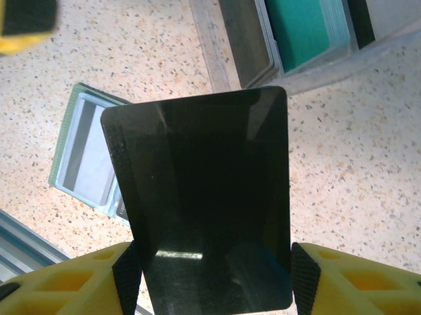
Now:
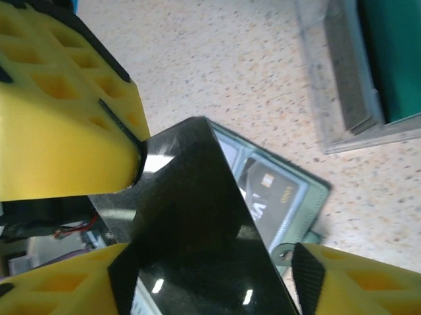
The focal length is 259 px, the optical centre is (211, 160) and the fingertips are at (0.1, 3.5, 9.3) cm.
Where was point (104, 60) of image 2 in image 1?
out of view
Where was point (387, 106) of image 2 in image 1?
[283, 57]
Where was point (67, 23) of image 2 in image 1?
out of view
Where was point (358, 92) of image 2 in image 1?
[257, 43]
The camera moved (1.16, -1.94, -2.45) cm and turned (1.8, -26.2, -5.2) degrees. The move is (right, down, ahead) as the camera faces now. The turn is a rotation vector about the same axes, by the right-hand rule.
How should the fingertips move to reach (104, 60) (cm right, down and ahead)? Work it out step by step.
In image 1: out of view, so can't triangulate
Depth ~ 9.5 cm
Right of the camera = (x - centre x) * depth / focal length = (104 - 211) * 9.5 / 259 = -3.9 cm
Down from the camera = (y - centre y) * depth / focal length = (60 - 160) * 9.5 / 259 = -3.7 cm
Offset = (right, down, depth) - fingertips = (-3.9, -3.7, 9.5) - (0.1, 3.5, 9.3) = (-4.0, -7.2, 0.2) cm
Between the fingers? no
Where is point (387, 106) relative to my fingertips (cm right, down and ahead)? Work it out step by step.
In image 1: (283, 57)
Lens distortion: small
With the camera's turn undone = (283, 57) rotated by (-1.8, 26.2, 5.2) degrees = (453, 52)
Shift in x = 453 - 387 = 66 px
Pixels from centre = 453 - 211 = 242 px
Depth = (focal length * move right - pixels from centre * move ahead) / shift = (259 * 1.16 - 242 * (-2.45)) / 66 = (300.44 - (-592.9)) / 66 = 893.34 / 66 = 13.5 cm
Right of the camera = (x - centre x) * depth / focal length = (387 - 211) * 13.5 / 259 = 9.2 cm
Down from the camera = (y - centre y) * depth / focal length = (106 - 160) * 13.5 / 259 = -2.8 cm
Offset = (right, down, depth) - fingertips = (9.2, -2.8, 13.5) - (0.1, 3.5, 9.3) = (9.1, -6.3, 4.2) cm
Between the fingers? no
